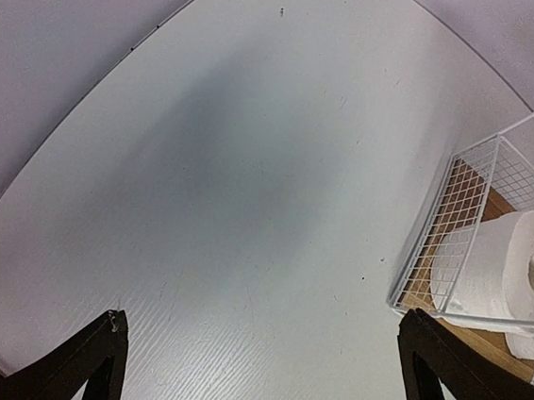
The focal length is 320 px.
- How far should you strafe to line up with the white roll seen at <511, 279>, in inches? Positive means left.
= -7.7
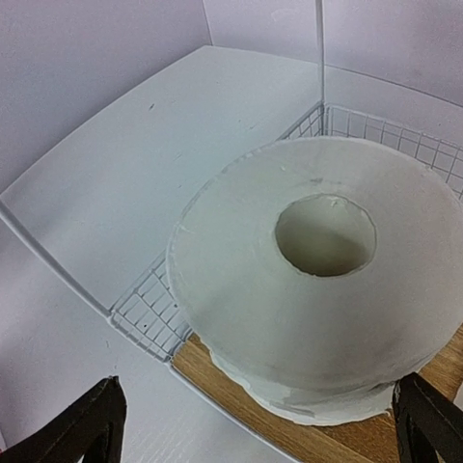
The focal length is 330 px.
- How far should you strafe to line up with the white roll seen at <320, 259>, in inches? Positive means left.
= -0.9
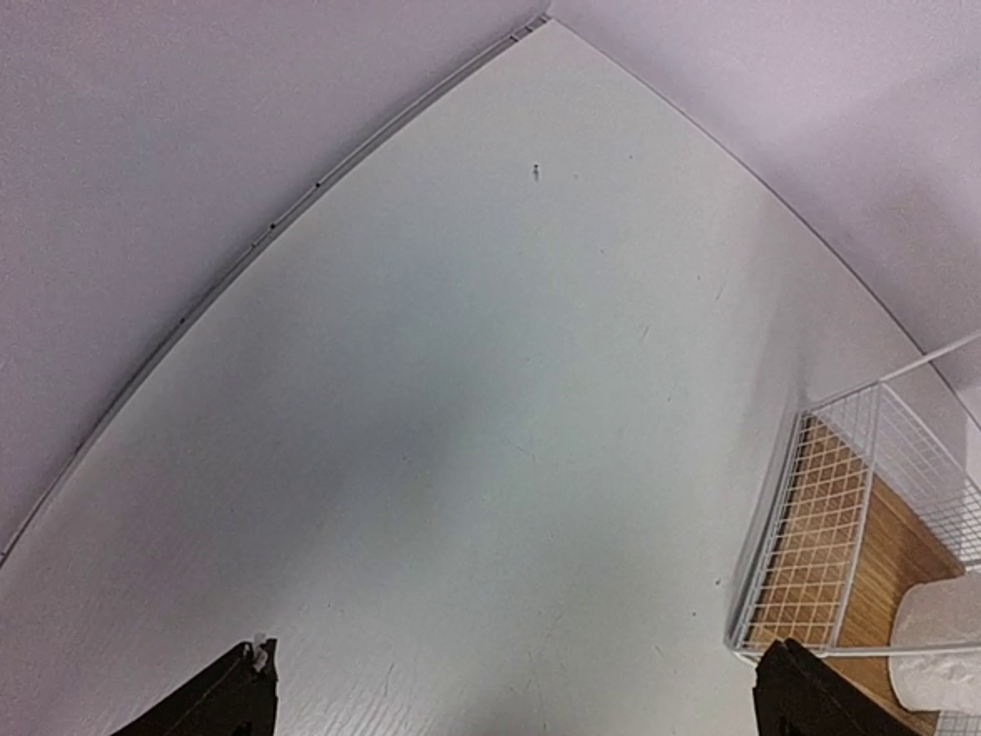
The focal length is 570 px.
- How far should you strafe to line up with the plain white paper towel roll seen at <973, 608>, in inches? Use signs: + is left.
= -13.5
